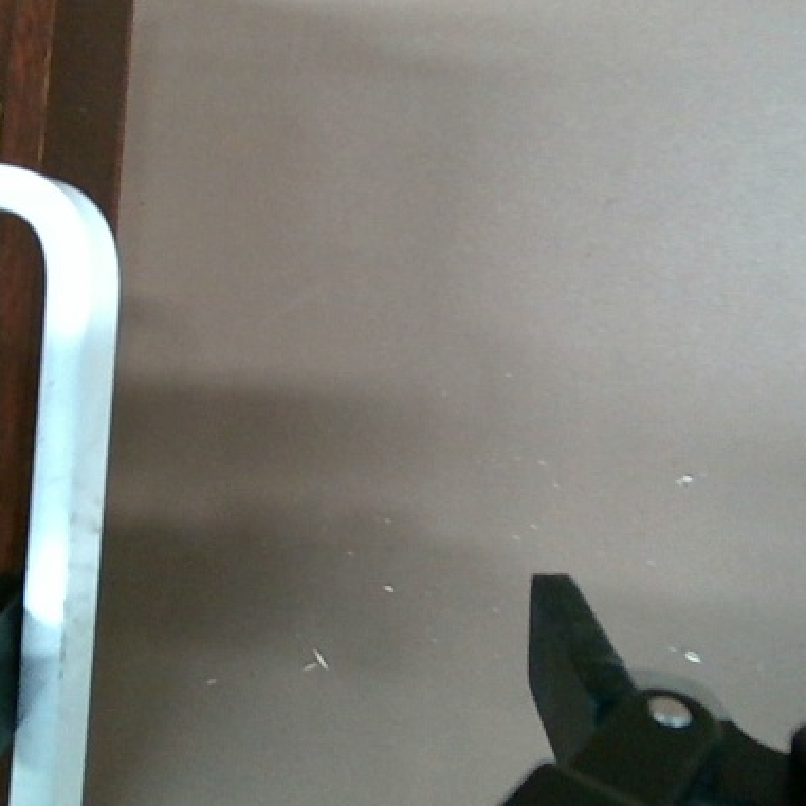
Would a move to the left bring the gripper in line with the handle at (72, 233)? yes
Tell me whether the handle at (72, 233) is above or below the gripper axis in the wrist view, and how far. In inches, please. A rough figure will do. Nudge it 3 in up.
